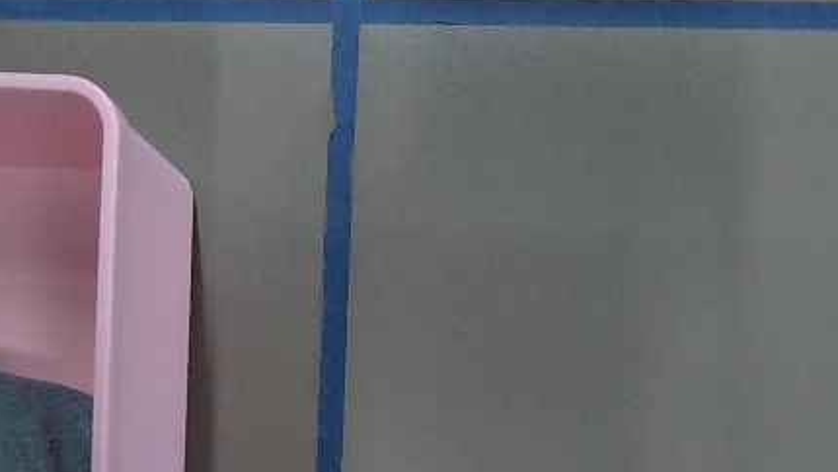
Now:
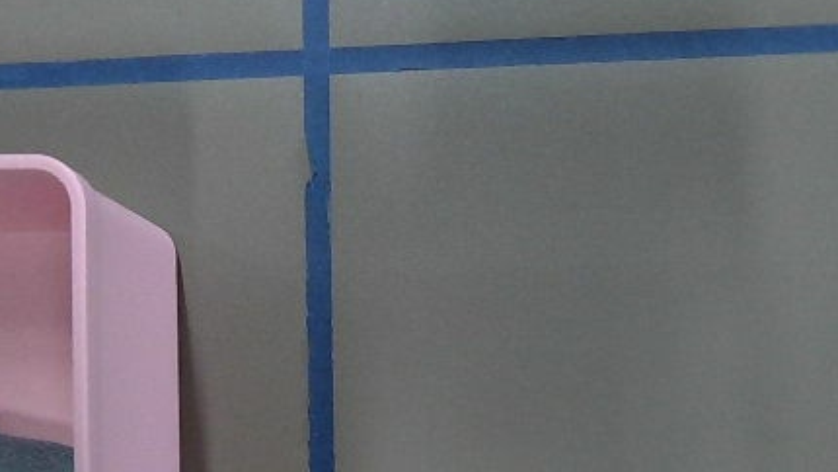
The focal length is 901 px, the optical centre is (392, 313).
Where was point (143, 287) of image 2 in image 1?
[163, 227]
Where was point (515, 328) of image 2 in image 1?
[534, 293]
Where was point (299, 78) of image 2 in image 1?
[328, 26]
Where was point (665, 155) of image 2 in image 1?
[695, 125]
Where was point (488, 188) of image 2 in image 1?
[515, 149]
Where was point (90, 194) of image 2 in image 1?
[122, 121]
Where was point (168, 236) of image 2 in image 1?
[187, 180]
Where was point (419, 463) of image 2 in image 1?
[430, 423]
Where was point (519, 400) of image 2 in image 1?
[534, 366]
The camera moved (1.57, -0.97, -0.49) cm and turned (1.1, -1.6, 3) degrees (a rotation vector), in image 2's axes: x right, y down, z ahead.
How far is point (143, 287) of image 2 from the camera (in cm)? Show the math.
In image 1: (163, 227)
Lens distortion: small
Corrected for the turn = (163, 227) rotated by (-1.1, 1.6, -3) degrees = (186, 256)
Shift in x = 186 - 143 = 43 px
Pixels from centre = 186 - 392 = -206 px
Depth = (focal length × move right - pixels from centre × move ahead) / shift = (901 × 1.57 - (-206) × (-0.49)) / 43 = (1414.57 - 100.94) / 43 = 1313.63 / 43 = 30.5 cm
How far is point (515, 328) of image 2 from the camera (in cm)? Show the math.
In image 1: (534, 293)
Lens distortion: small
Corrected for the turn = (534, 293) rotated by (-1.1, 1.6, -3) degrees = (559, 302)
Shift in x = 559 - 515 = 44 px
Pixels from centre = 559 - 392 = 167 px
Depth = (focal length × move right - pixels from centre × move ahead) / shift = (901 × 1.57 - 167 × (-0.49)) / 44 = (1414.57 - (-81.83)) / 44 = 1496.4 / 44 = 34.0 cm
